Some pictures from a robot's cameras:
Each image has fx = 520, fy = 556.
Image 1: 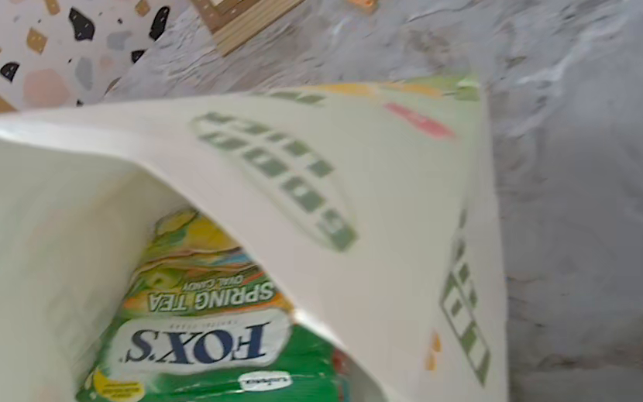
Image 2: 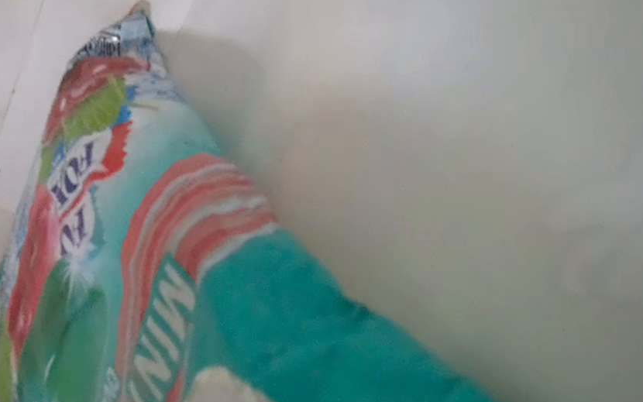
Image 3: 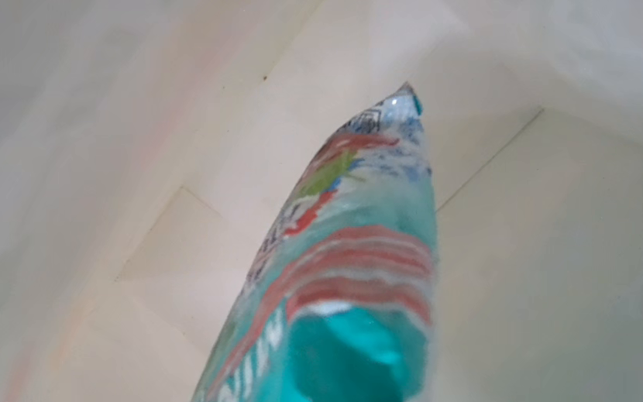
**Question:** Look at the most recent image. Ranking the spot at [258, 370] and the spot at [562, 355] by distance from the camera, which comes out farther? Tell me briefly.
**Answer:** The spot at [562, 355], I'd say.

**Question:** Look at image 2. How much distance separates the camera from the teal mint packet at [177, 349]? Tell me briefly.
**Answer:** The depth is 8.7 centimetres.

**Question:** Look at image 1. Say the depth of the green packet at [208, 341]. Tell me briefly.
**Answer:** Depth: 20.9 centimetres.

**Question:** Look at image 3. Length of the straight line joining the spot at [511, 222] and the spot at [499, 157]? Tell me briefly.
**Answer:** Straight line: 3.5 centimetres.

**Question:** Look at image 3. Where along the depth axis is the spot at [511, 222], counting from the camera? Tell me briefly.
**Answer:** 29.5 centimetres, roughly.

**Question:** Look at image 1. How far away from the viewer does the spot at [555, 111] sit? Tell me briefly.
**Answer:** Roughly 39.9 centimetres.

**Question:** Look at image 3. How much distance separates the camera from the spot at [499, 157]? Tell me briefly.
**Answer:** The camera is 31.1 centimetres from the spot at [499, 157].

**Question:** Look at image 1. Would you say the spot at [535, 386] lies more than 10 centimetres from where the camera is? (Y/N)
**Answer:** Y

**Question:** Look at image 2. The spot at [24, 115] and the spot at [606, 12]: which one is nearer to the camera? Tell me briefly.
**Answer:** The spot at [606, 12] is closer to the camera.

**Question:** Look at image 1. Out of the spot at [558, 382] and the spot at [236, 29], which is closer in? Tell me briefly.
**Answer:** The spot at [558, 382] is nearer the lens.

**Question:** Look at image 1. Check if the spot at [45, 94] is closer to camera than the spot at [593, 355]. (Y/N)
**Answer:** N

